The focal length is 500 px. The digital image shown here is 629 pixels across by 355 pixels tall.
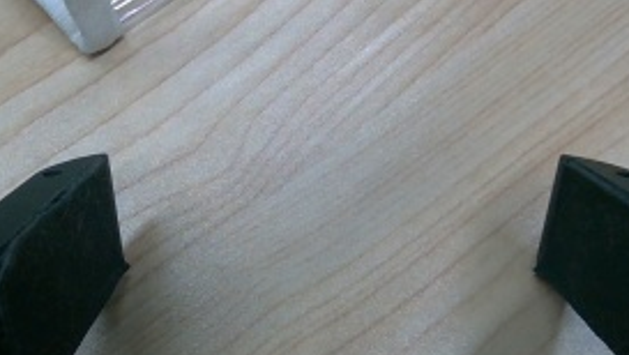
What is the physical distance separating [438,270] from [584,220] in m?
0.029

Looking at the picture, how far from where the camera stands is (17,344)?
0.201 feet

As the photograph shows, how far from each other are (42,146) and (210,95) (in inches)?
1.53

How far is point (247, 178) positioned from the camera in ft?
0.356

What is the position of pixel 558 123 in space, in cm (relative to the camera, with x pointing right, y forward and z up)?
(5.7, 11.8, 1.2)

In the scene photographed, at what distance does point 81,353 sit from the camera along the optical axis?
0.300 feet

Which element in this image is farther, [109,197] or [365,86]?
[365,86]

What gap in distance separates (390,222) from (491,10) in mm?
66

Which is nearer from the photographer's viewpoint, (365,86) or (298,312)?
(298,312)

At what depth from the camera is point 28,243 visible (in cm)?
6.5

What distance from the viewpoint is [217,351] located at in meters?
0.093

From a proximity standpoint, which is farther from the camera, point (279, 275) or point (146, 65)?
point (146, 65)

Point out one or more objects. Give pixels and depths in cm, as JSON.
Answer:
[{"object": "bag", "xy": [81, 3], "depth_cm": 10.9}]

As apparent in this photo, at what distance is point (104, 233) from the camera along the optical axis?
8.5 cm

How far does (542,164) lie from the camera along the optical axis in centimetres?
11.3

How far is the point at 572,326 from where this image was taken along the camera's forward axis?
9.8cm

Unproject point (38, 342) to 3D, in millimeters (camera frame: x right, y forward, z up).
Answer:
(-38, 65, -22)

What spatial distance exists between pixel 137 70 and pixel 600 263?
0.341 ft
